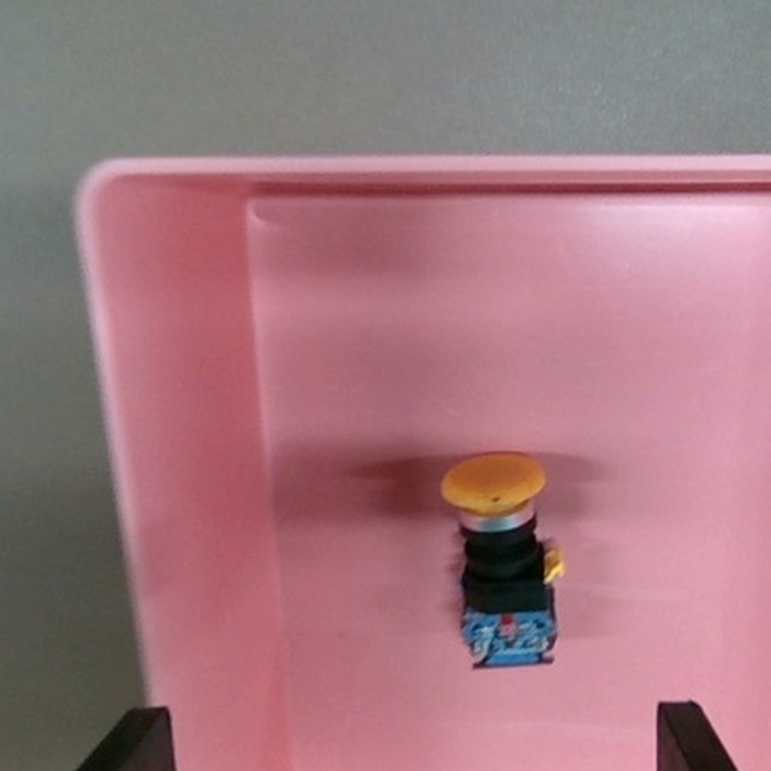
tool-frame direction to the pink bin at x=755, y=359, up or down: up
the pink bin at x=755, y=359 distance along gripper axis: 15 centimetres
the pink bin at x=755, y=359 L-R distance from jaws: 12 centimetres to the right
